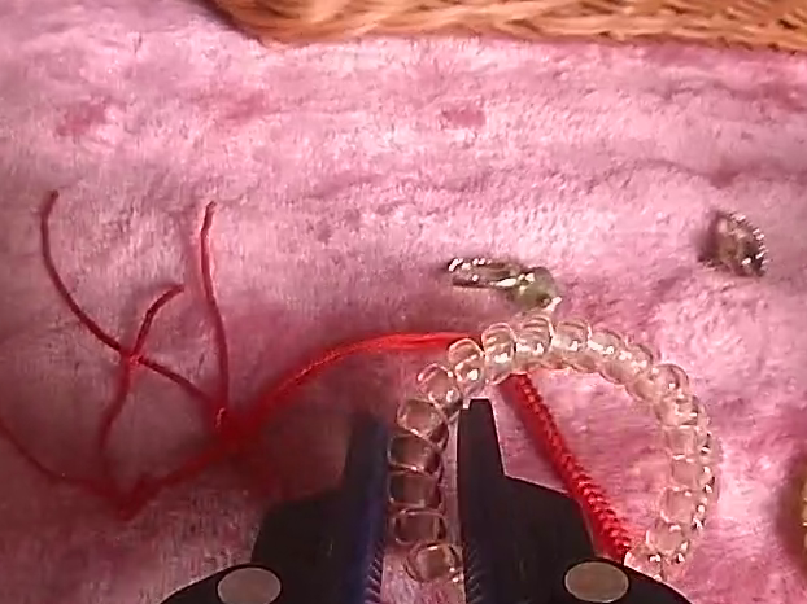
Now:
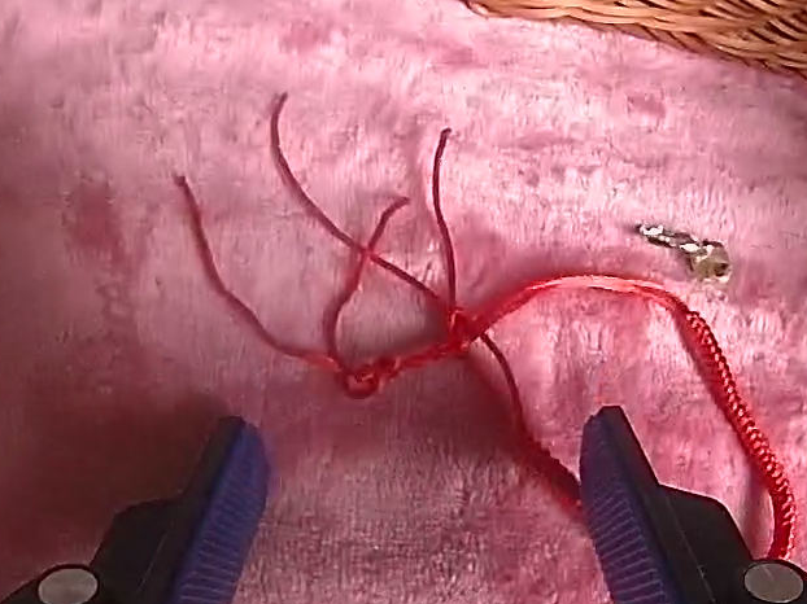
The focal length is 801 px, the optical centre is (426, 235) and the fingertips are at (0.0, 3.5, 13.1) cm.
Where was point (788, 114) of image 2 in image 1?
[638, 90]
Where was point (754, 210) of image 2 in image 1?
[593, 215]
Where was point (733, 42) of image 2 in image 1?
[567, 20]
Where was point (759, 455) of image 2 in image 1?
[594, 512]
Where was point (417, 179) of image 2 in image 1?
[192, 260]
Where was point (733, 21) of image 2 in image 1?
[558, 0]
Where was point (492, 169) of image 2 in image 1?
[277, 230]
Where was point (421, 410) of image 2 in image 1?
[194, 522]
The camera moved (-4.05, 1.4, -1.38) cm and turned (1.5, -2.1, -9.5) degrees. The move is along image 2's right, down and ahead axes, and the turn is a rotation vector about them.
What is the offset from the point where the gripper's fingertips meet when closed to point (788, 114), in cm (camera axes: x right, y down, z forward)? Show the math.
Same point in image 1: (638, 90)
Lens distortion: too large to triangulate
Depth by eye: about 23.4 cm
Right of the camera: about 11.5 cm
Down from the camera: about -3.8 cm
Offset = (right, down, depth) - fingertips = (11.5, -3.8, 23.4) - (0.0, 3.5, 13.1) = (11.5, -7.3, 10.3) cm
If I closed now, would that point be between the fingertips? no
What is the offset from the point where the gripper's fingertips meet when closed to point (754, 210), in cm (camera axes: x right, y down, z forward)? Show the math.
Same point in image 1: (593, 215)
Lens distortion: too large to triangulate
Depth by eye: about 19.9 cm
Right of the camera: about 8.7 cm
Down from the camera: about -0.7 cm
Offset = (right, down, depth) - fingertips = (8.7, -0.7, 19.9) - (0.0, 3.5, 13.1) = (8.7, -4.2, 6.8) cm
If I closed now, would that point be between the fingertips? no
